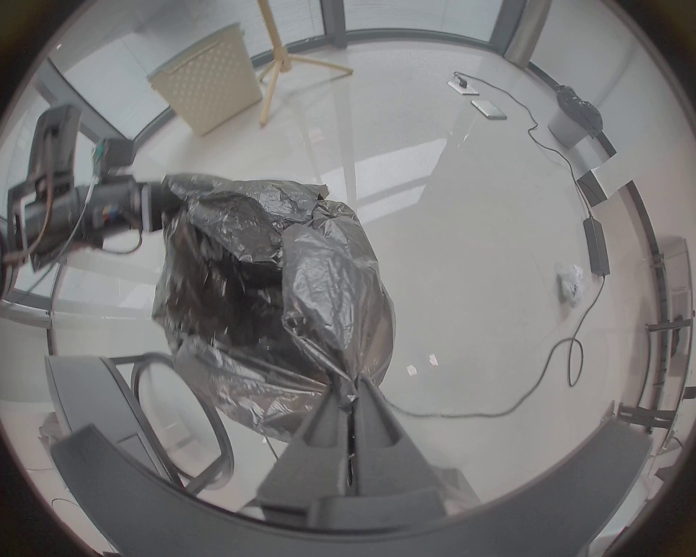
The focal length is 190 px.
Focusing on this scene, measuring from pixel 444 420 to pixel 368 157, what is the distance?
0.678 metres

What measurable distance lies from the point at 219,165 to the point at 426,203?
655 mm

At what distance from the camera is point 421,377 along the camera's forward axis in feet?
1.160

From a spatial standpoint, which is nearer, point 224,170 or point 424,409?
point 424,409

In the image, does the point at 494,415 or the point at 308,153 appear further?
the point at 308,153

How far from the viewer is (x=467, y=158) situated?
44.1cm

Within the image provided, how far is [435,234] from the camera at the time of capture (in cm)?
40.8

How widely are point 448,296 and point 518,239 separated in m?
0.278

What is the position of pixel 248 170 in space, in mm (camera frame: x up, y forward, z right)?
(326, 478, -300)

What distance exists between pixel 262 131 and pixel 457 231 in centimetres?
68.9

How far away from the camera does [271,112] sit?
525 millimetres

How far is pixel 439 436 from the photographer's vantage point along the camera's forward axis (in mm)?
322

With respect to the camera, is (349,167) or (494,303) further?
(349,167)

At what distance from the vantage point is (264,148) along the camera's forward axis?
0.489 m

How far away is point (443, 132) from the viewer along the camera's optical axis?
463 mm

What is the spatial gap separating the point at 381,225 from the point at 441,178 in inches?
8.88

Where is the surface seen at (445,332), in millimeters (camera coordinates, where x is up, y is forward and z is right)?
(-116, 367, 210)

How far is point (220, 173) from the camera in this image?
492 millimetres

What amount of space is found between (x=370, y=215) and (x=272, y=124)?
50.6 cm

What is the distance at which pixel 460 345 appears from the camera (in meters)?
0.359

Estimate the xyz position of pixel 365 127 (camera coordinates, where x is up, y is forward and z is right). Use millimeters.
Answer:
(463, 479, 55)
